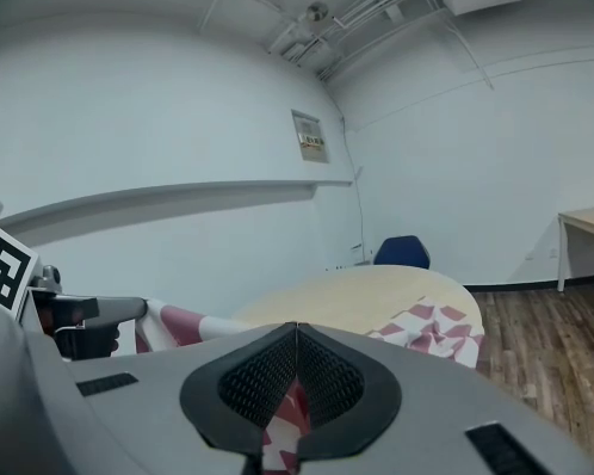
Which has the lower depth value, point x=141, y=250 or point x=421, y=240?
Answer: Point x=141, y=250.
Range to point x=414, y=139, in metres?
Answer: 1.50 m.
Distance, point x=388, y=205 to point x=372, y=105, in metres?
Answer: 1.18 m.
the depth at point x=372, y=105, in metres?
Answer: 1.69 m.
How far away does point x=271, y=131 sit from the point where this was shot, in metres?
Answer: 1.30 m.
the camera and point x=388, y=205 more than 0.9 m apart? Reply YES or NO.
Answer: YES.
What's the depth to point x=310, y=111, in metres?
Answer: 1.65 m.
